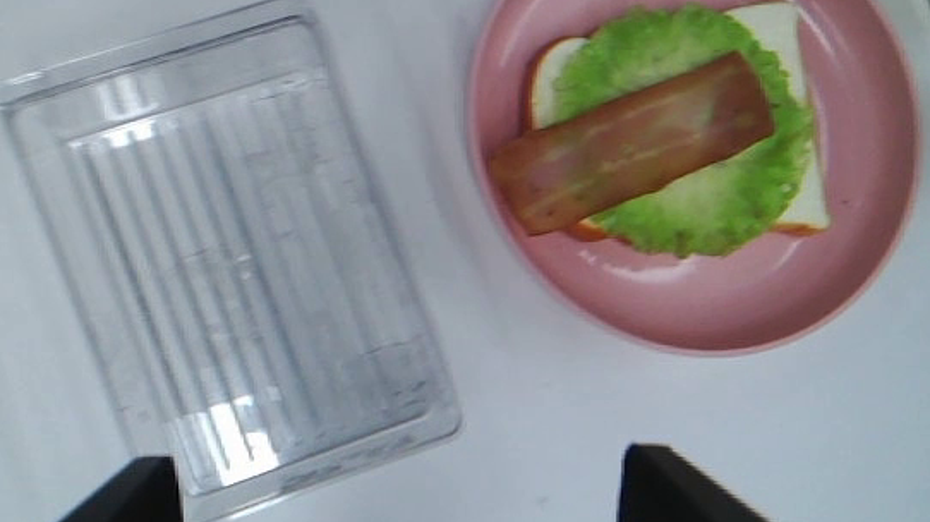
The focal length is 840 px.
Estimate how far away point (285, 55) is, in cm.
38.4
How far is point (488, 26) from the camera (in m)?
0.376
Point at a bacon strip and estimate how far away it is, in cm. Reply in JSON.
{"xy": [560, 174], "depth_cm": 37.3}
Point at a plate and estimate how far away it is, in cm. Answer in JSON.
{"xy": [759, 297], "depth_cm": 40.2}
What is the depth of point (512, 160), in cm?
37.6
